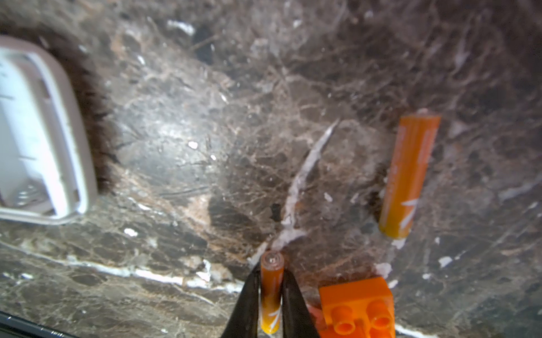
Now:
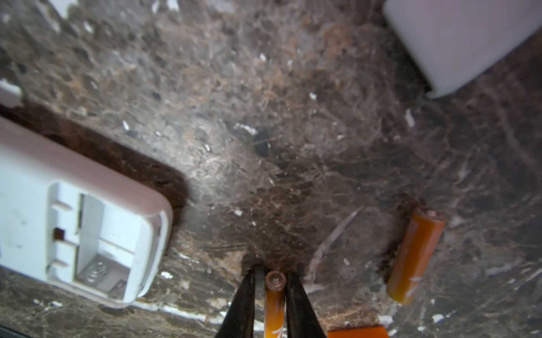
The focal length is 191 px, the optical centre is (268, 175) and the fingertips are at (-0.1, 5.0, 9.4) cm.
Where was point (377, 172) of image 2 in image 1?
[349, 70]
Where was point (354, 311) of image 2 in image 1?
[345, 260]
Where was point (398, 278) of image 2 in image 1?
[389, 207]
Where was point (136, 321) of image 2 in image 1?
[111, 290]
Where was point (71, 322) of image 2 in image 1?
[46, 295]
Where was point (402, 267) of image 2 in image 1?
[393, 191]
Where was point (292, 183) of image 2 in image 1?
[248, 97]
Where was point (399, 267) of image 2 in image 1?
[390, 193]
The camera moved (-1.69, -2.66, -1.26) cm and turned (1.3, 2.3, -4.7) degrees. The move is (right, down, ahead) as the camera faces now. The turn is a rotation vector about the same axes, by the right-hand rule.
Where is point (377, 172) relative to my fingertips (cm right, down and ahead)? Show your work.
In image 1: (349, 70)
Lens distortion: small
Without the rotation = (349, 70) rotated by (-1.3, -2.3, 4.7) degrees = (347, 84)
Disparity in y = 84 - 172 = -88 px
Pixels from centre = 84 - 175 = -91 px
Depth = (focal length * move down - pixels from centre * move ahead) / disparity = (191 * (-2.66) - (-91) * (-1.26)) / (-88) = (-508.06 - 114.66) / (-88) = -622.72 / (-88) = 7.1 cm
Right of the camera = (x - centre x) * depth / focal length = (377 - 268) * 7.1 / 191 = 4.1 cm
Down from the camera = (y - centre y) * depth / focal length = (172 - 175) * 7.1 / 191 = -0.1 cm
Offset = (right, down, depth) - fingertips = (4.1, -0.1, 7.1) - (-0.1, 5.0, 9.4) = (4.2, -5.1, -2.3) cm
Would the fingertips close on that exact spot? no
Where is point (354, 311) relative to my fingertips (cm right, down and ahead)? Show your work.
In image 1: (345, 260)
Lens distortion: small
Without the rotation = (345, 260) rotated by (-1.3, -2.3, 4.7) degrees = (330, 270)
Disparity in y = 270 - 311 = -41 px
Pixels from centre = 270 - 175 = 95 px
Depth = (focal length * move down - pixels from centre * move ahead) / disparity = (191 * (-2.66) - 95 * (-1.26)) / (-41) = (-508.06 - (-119.7)) / (-41) = -388.36 / (-41) = 9.5 cm
Right of the camera: about 4.3 cm
Down from the camera: about 6.3 cm
Offset = (right, down, depth) - fingertips = (4.3, 6.3, 9.5) - (-0.1, 5.0, 9.4) = (4.4, 1.3, 0.1) cm
Would the fingertips close on that exact spot? maybe
